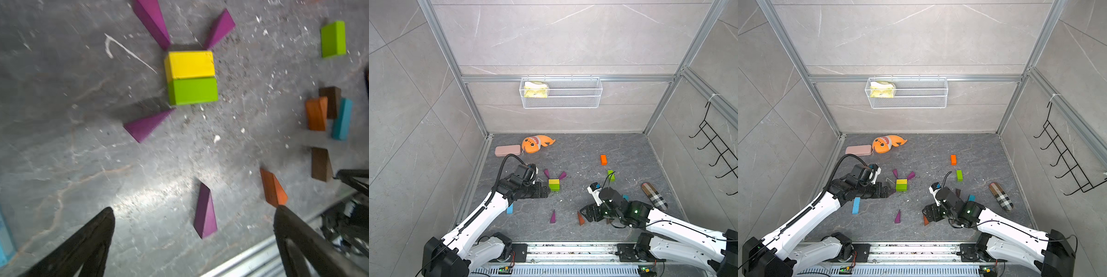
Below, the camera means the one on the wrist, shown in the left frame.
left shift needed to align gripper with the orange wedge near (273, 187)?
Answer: No.
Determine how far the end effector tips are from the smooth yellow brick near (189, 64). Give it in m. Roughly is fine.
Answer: 0.16 m.
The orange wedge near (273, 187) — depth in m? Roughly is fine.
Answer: 0.27 m.
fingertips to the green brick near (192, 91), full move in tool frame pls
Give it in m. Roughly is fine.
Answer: Left: 0.00 m; up: 0.03 m; forward: 0.14 m.
